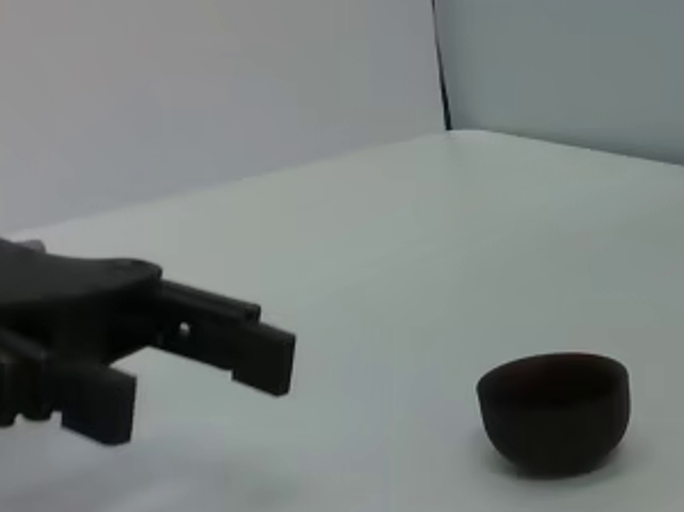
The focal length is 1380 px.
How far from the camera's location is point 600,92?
895mm

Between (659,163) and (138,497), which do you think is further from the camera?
(659,163)

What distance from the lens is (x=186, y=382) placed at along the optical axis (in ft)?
1.94

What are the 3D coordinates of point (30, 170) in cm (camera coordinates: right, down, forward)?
(-19.5, -5.4, 89.8)

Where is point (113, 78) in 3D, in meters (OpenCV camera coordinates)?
(-0.146, -0.114, 0.912)

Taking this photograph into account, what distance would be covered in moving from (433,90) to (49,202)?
29.8 centimetres

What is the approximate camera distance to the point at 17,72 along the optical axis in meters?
0.88

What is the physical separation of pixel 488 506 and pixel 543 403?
45mm

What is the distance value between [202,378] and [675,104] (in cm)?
38.9

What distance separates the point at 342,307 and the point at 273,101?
340mm

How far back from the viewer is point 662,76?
0.84 m

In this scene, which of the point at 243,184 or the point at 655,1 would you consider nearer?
the point at 655,1

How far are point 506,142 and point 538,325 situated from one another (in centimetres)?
40.3

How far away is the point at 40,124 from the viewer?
89.5cm

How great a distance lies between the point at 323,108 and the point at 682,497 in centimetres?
60.5

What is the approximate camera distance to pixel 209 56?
94.1cm

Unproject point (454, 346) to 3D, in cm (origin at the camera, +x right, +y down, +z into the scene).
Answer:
(4.8, 3.9, 58.7)

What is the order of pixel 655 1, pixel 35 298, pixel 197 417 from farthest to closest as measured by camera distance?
pixel 655 1 > pixel 197 417 > pixel 35 298

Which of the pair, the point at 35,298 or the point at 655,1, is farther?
the point at 655,1

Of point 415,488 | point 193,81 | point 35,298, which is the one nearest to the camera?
point 35,298

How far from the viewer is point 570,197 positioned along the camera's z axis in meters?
0.81

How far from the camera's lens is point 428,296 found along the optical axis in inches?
26.09

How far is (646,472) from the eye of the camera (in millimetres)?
447
